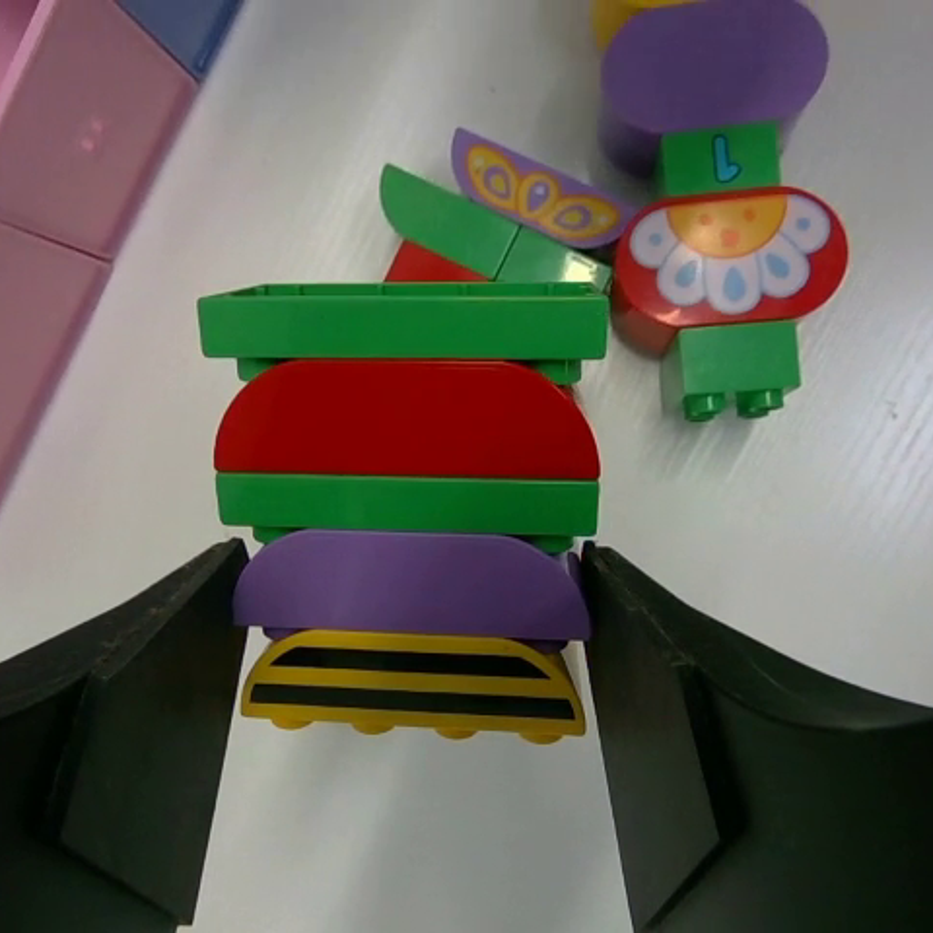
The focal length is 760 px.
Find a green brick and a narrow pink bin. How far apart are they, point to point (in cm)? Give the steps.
Green brick: at (727, 156), depth ≈ 21.5 cm
Narrow pink bin: at (37, 111), depth ≈ 22.0 cm
Difference across the image ≈ 20.0 cm
Depth difference = 22.0 - 21.5 = 0.5 cm
Straight-line distance = √(difference across the image² + depth difference²) = √(20.0² + 0.5²) = 20.0 cm
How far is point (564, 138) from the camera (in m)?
0.260
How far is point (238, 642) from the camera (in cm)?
13.8
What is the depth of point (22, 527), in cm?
29.7
